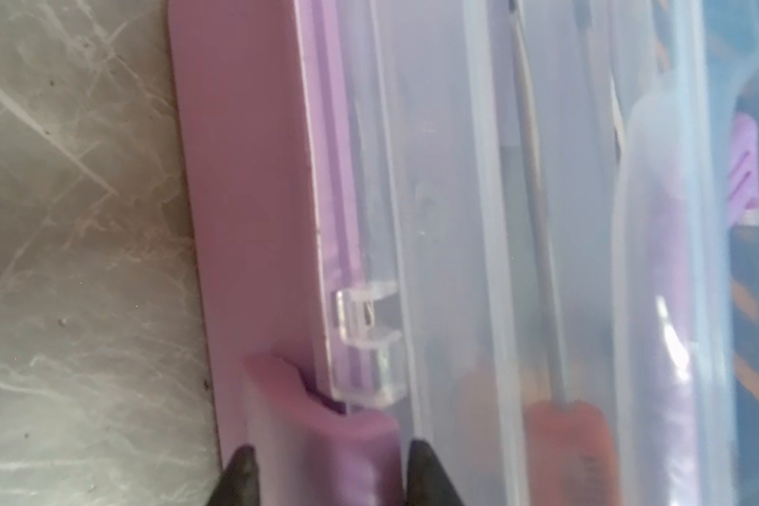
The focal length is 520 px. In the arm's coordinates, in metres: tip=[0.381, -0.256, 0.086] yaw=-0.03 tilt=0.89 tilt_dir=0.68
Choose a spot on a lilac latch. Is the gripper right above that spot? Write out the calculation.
Lilac latch: at (324, 485)
Going straight down, the gripper lands at: (327, 477)
Gap right in the picture: about -0.002 m
Gap up in the picture: about 0.001 m
Picture right, in the arm's axes = (cos(yaw), sin(yaw)) = (cos(-0.03), sin(-0.03)) = (1.000, -0.030)
Picture up, in the arm's axes = (-sin(yaw), cos(yaw)) = (0.030, 1.000)
Move = gap right * picture right + gap up * picture up = -0.002 * (1.000, -0.030) + 0.001 * (0.030, 1.000) = (-0.002, 0.001) m
Target = tip + move = (0.381, -0.256) + (-0.002, 0.001) = (0.379, -0.255) m
Distance to move = sqrt((-0.002)^2 + 0.001^2) = 0.002 m
Lined up (within 0.02 m)? 0.002 < 0.02, so yes
